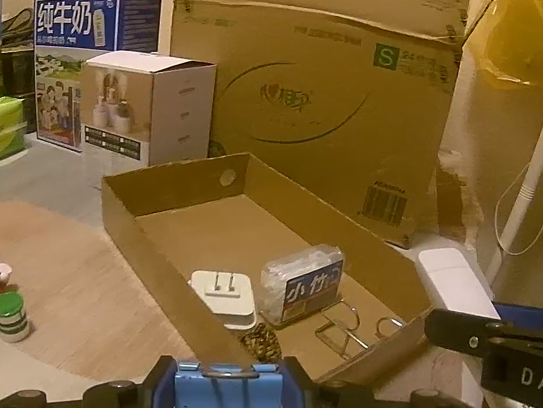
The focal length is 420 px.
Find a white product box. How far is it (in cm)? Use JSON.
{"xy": [152, 109], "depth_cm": 46.4}
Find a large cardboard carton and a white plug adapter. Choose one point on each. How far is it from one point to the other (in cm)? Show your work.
Large cardboard carton: at (319, 92), depth ≈ 48.6 cm
White plug adapter: at (224, 294), depth ≈ 36.6 cm
Gap in the image plane ≈ 26.7 cm
Depth gap = 48.6 - 36.6 = 12.0 cm
Total distance = √(gap in the image plane² + depth gap²) = √(26.7² + 12.0²) = 29.3 cm
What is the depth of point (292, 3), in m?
0.445
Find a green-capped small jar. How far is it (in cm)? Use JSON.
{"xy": [9, 318], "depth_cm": 31.6}
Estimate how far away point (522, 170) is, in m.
0.865
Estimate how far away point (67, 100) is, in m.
0.633
